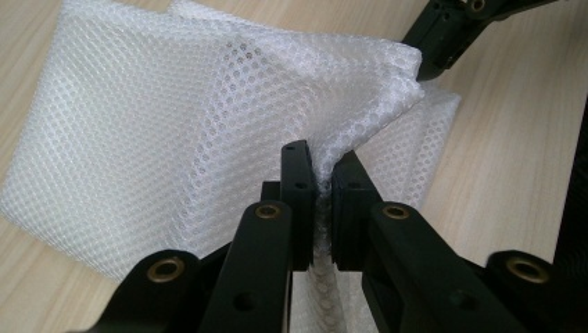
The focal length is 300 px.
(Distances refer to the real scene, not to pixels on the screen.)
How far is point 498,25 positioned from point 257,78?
16.8 cm

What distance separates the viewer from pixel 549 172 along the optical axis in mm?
158

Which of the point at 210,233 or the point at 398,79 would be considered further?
the point at 210,233

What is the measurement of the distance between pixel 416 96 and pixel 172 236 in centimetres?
11.5

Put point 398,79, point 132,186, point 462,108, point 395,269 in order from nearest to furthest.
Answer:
point 395,269
point 398,79
point 132,186
point 462,108

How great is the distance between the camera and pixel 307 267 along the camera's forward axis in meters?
0.086

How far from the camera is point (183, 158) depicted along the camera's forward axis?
134 millimetres

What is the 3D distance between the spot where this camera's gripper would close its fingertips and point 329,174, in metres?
0.018

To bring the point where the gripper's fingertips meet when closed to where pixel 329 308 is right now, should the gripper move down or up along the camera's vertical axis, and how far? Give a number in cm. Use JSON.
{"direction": "down", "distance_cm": 4.3}

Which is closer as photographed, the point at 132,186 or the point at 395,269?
the point at 395,269

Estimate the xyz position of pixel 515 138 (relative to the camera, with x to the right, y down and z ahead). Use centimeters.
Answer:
(12.3, -1.6, 16.6)

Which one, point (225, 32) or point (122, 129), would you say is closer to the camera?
point (225, 32)

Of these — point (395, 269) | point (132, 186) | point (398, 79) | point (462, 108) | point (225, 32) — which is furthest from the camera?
point (462, 108)

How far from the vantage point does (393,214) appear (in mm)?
74

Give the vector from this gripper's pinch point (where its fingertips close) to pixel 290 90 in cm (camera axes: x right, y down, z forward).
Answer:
(-1.1, -3.2, 0.6)

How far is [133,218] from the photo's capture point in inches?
5.82

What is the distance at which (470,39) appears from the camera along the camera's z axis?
5.08 inches

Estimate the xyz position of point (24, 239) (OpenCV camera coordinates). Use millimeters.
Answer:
(-159, 43, 176)

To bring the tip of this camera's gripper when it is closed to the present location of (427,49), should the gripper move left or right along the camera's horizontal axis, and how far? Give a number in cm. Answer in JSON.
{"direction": "right", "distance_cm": 5.1}

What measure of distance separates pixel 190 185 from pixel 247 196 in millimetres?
26

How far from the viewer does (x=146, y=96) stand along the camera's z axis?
0.145 metres

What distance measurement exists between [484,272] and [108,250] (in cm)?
16.3

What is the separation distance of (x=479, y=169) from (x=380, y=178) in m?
0.059

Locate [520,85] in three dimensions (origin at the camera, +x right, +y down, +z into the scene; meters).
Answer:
(0.132, -0.048, 0.174)

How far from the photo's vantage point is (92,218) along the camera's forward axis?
155mm

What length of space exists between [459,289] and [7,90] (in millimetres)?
288

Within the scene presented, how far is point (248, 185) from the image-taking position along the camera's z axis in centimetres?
12.8
